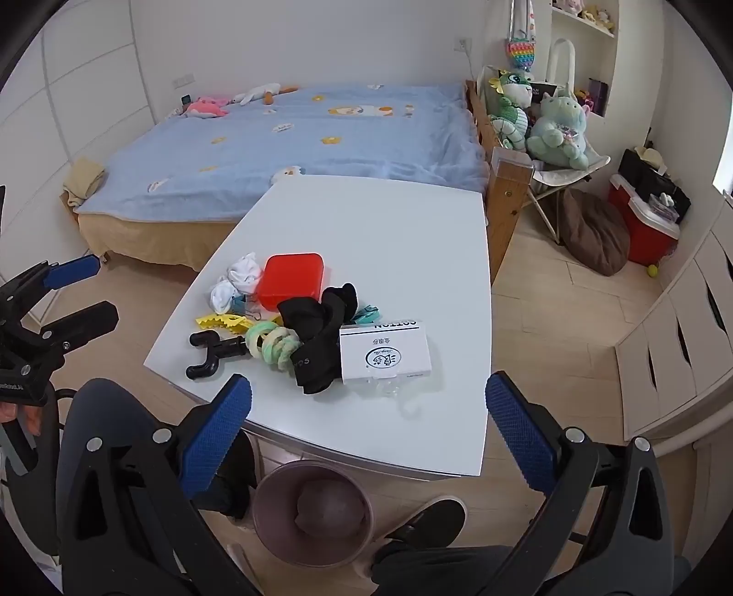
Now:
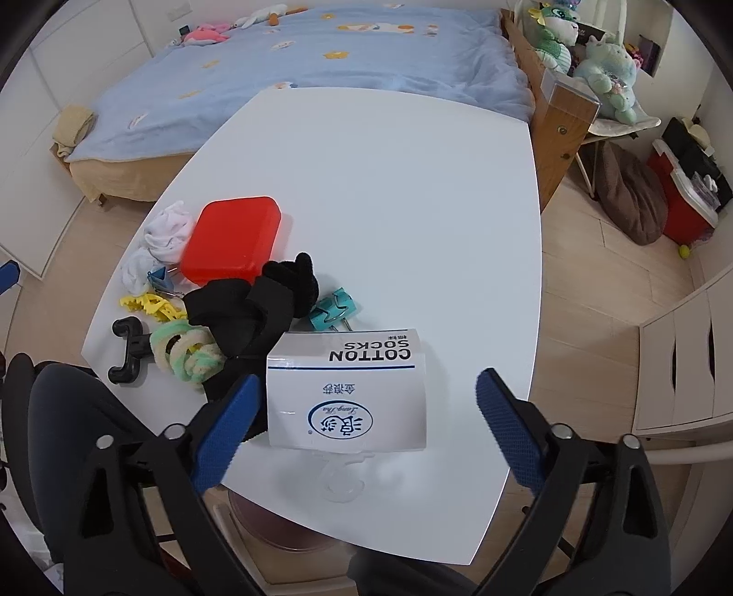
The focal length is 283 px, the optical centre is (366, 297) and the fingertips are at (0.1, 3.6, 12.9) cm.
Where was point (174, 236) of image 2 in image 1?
[250, 275]
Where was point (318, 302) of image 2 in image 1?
[355, 314]
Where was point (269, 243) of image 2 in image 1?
[320, 282]
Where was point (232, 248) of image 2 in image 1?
[297, 283]
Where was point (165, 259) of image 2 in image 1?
[243, 289]
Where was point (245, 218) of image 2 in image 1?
[304, 265]
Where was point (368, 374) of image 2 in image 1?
[396, 332]
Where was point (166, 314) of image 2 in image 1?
[245, 325]
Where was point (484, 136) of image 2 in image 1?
[451, 209]
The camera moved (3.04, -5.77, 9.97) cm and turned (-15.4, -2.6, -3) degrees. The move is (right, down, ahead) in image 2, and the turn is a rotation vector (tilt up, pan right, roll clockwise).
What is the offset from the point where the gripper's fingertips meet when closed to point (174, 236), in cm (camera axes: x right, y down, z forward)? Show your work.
In image 1: (250, 275)
Lens distortion: too large to triangulate
Depth by eye ≈ 15.9 cm
Right of the camera ≈ -13.2 cm
Down from the camera ≈ -4.2 cm
From the fingertips = (right, down, depth) - fingertips = (-13.2, -4.2, 15.9) - (0.1, 3.6, 12.9) = (-13.3, -7.8, 3.0) cm
Would closing now pinch that exact spot? no
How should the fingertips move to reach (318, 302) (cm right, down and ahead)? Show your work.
In image 1: (355, 314)
Lens distortion: small
Corrected for the turn = (355, 314) rotated by (15.4, 2.6, 3) degrees = (369, 237)
Disparity in y = 237 - 302 = -65 px
Pixels from centre = 237 - 297 = -60 px
Depth = (focal length × move down - pixels from centre × move ahead) / disparity = (283 × (-5.77) - (-60) × 9.97) / (-65) = (-1632.91 - (-598.2)) / (-65) = -1034.71 / (-65) = 15.9 cm
Right of the camera = (x - centre x) × depth / focal length = (318 - 366) × 15.9 / 283 = -2.7 cm
Down from the camera = (y - centre y) × depth / focal length = (302 - 297) × 15.9 / 283 = 0.3 cm
From the fingertips = (right, down, depth) - fingertips = (-2.7, 0.3, 15.9) - (0.1, 3.6, 12.9) = (-2.8, -3.3, 3.0) cm
Would closing now pinch that exact spot? no
